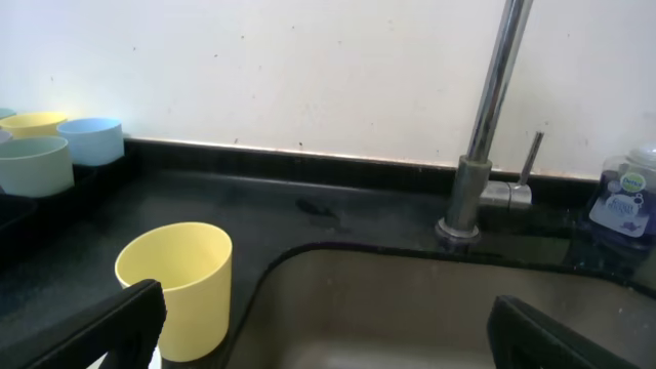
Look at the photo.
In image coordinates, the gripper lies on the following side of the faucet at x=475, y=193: left.
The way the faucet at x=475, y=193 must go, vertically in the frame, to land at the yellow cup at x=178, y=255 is down.
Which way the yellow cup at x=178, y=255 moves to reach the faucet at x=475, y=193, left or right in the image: right.
